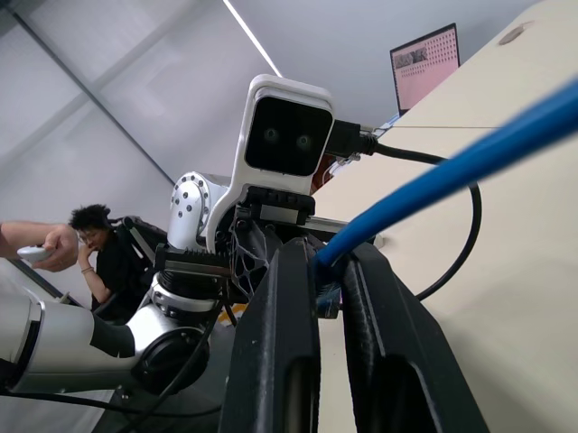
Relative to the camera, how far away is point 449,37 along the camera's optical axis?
85.3 centimetres

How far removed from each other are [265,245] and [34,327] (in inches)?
9.10

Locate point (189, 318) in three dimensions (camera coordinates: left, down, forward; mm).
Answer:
(89, 95, 330)

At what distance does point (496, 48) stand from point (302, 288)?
0.81 m

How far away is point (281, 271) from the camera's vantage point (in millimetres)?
73

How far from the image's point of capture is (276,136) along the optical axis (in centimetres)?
17.5

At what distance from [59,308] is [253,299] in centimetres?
29.6

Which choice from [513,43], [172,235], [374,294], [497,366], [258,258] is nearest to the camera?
[374,294]

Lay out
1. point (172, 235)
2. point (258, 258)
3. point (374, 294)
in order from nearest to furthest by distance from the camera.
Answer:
point (374, 294)
point (258, 258)
point (172, 235)

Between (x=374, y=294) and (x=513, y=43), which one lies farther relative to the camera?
(x=513, y=43)

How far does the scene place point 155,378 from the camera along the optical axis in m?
0.32

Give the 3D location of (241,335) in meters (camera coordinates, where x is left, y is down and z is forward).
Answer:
(0.008, 0.022, 0.065)

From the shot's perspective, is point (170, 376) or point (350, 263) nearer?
point (350, 263)

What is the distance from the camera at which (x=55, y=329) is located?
0.918ft

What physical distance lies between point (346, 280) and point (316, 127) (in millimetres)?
113

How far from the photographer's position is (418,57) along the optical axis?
0.95 m

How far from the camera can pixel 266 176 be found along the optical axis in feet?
0.62

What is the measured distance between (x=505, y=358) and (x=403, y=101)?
96.8 cm

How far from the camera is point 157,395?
0.33 meters

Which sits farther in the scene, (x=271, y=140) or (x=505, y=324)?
(x=505, y=324)

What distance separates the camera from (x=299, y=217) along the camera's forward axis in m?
0.18

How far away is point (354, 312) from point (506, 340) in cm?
23.1

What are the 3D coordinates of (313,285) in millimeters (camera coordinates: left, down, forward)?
(-6, 14, 71)
